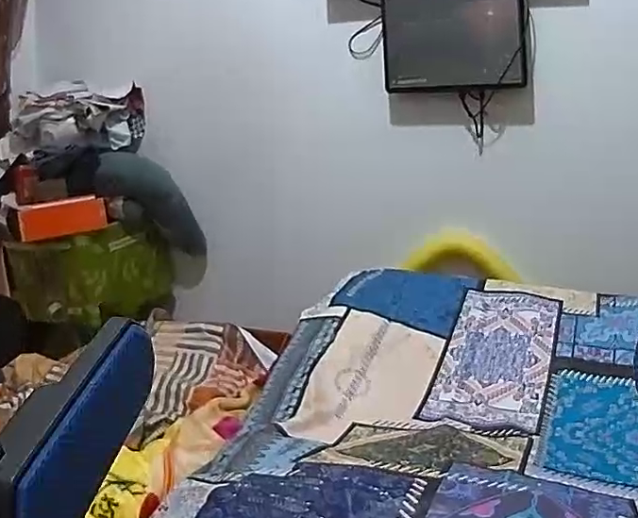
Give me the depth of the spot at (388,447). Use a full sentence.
In this image, the depth of the spot at (388,447) is roughly 0.67 m.
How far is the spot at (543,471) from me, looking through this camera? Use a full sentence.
The spot at (543,471) lies at roughly 0.58 m from the camera.
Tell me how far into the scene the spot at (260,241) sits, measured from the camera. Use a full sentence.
The spot at (260,241) appears at a camera distance of 1.93 m.
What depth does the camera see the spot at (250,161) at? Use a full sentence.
Seen from the camera, the spot at (250,161) lies at a depth of 1.87 m.
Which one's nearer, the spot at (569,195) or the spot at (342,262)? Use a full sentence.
From the camera's viewpoint, the closer of the spot at (569,195) and the spot at (342,262) is the spot at (569,195).
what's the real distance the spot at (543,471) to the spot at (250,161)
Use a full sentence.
The straight-line distance between the spot at (543,471) and the spot at (250,161) is 1.47 m.
